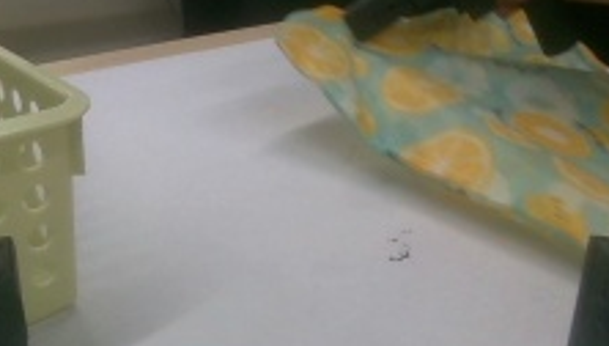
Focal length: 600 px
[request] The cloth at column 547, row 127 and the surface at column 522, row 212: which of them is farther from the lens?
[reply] The more distant is the cloth at column 547, row 127.
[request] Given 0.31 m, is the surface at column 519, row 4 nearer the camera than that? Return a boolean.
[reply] False
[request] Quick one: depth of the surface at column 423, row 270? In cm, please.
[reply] Approximately 27.3 cm.
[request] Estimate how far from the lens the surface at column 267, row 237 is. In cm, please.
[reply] Roughly 28.2 cm.
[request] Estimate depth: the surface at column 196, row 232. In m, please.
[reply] It's roughly 0.278 m from the lens.
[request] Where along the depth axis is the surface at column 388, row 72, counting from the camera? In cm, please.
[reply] 38.4 cm or so.
